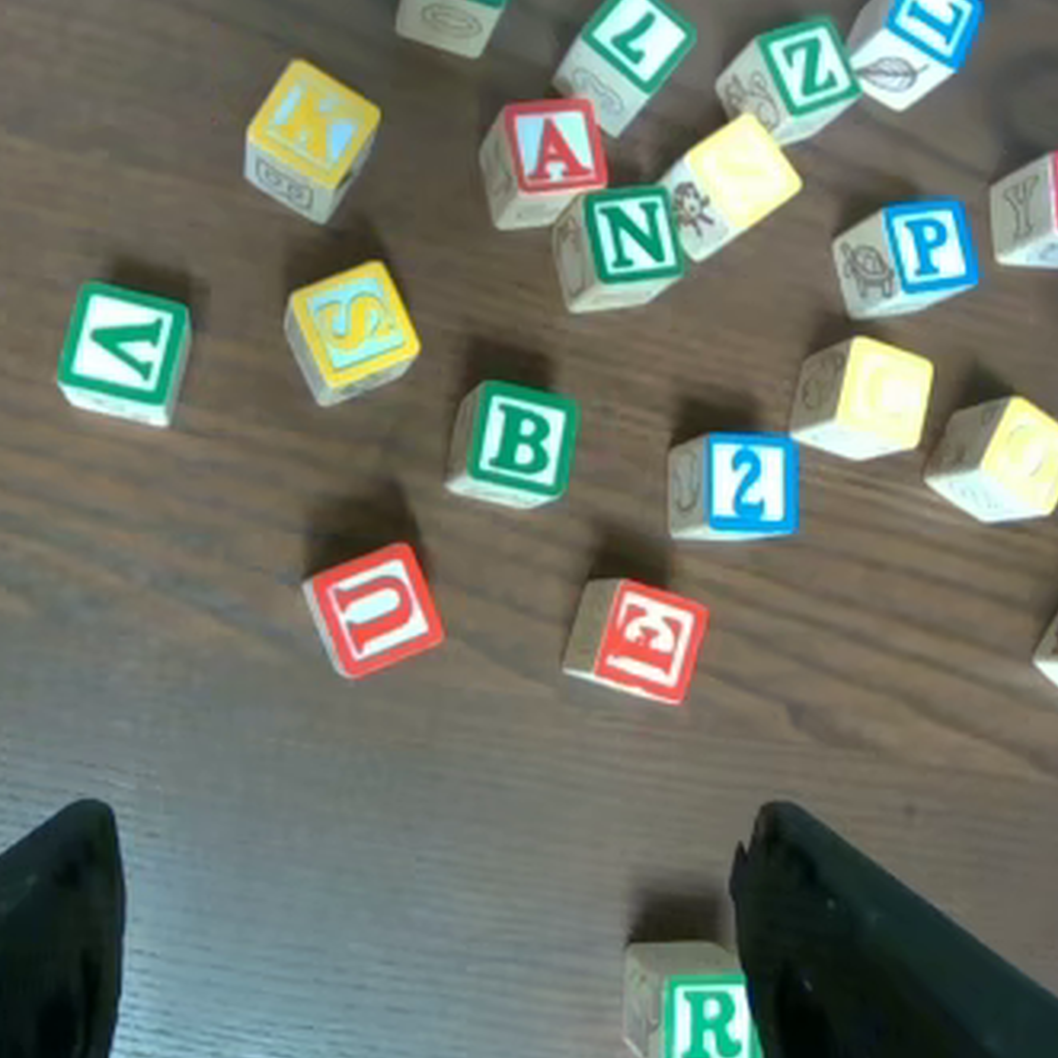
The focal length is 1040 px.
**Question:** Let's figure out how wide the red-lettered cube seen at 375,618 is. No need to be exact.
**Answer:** 3 centimeters

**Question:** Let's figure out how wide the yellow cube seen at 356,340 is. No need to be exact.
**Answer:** 3 centimeters

